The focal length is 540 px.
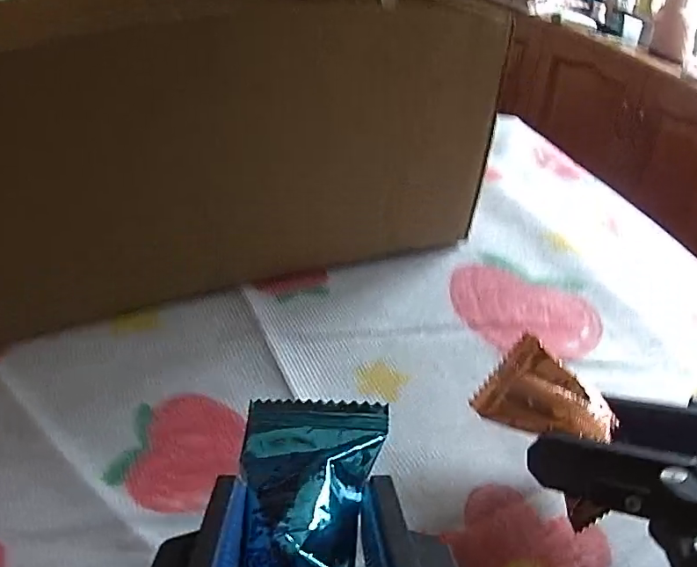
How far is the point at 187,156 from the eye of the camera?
0.18 meters

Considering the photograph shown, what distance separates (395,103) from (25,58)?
0.456 feet

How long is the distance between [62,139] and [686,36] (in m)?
1.63

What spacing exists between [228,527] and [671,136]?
141.8cm

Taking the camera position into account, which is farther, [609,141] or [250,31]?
[609,141]

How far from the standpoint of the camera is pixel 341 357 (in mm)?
208

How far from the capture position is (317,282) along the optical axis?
0.24 metres

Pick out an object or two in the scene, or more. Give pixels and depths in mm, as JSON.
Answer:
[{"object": "brown bar", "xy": [536, 396], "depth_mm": 162}, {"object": "open cardboard box", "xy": [136, 165], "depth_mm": 176}, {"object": "shiny blue snack packet", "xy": [303, 518], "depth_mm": 107}]

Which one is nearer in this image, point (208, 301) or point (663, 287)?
point (208, 301)

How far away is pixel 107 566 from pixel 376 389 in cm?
11.2

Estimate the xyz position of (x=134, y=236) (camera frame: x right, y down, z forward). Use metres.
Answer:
(-0.080, -0.019, 0.193)

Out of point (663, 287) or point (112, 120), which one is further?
point (663, 287)

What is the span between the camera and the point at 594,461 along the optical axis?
133 mm

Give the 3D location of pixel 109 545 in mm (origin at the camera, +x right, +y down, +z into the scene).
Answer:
(-70, 75, 133)

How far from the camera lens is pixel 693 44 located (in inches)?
47.27

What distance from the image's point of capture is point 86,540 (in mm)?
133

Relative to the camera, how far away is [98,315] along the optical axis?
0.676 feet

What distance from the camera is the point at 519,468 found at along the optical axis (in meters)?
0.17
